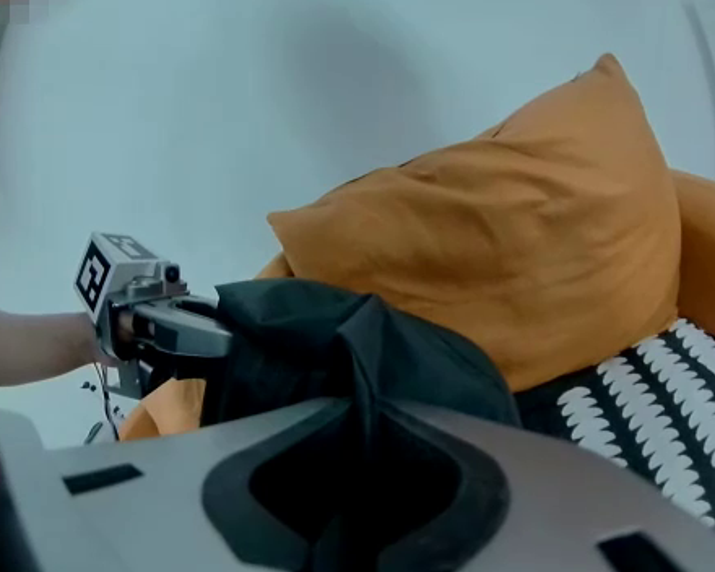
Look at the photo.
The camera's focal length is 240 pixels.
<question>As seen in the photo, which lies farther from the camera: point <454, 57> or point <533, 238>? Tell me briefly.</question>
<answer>That's point <454, 57>.</answer>
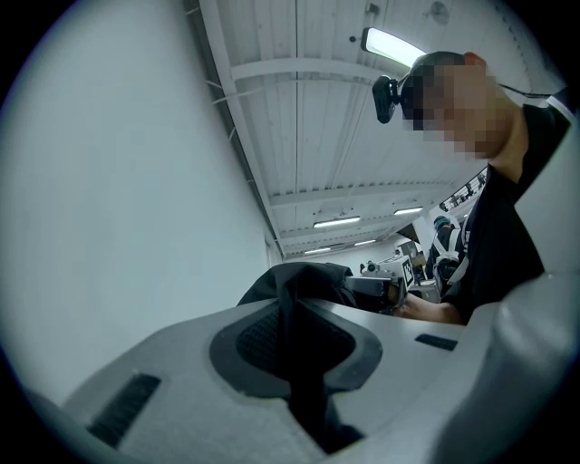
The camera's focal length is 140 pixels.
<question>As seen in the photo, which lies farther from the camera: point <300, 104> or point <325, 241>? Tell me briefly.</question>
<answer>That's point <325, 241>.</answer>
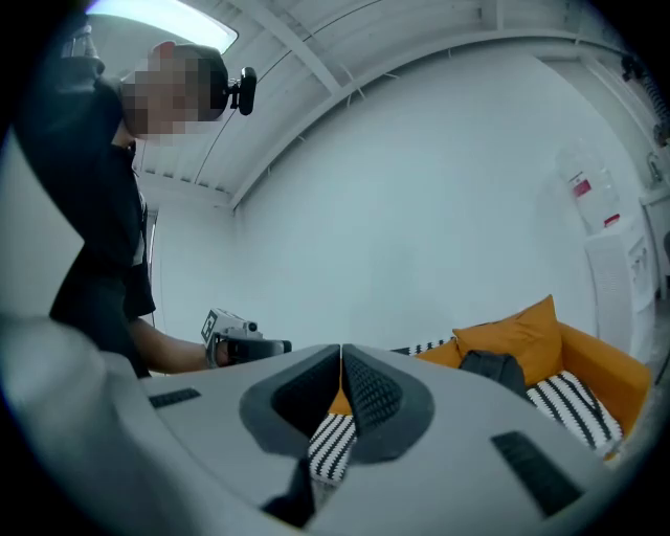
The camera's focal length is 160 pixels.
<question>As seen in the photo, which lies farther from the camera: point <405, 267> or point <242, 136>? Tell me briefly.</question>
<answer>That's point <242, 136>.</answer>
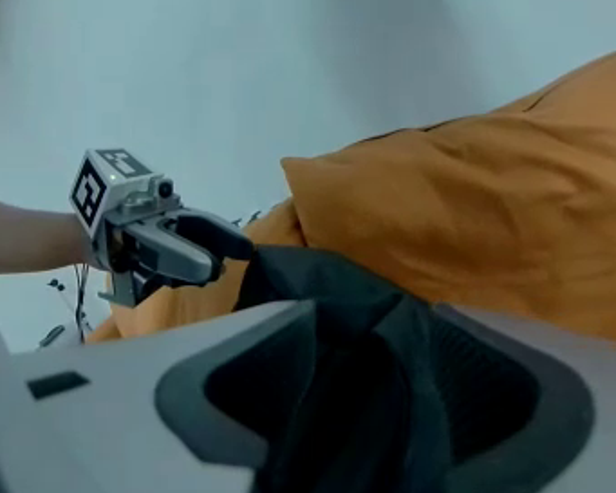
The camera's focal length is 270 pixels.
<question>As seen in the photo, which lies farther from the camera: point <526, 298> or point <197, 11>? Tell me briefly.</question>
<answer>That's point <197, 11>.</answer>
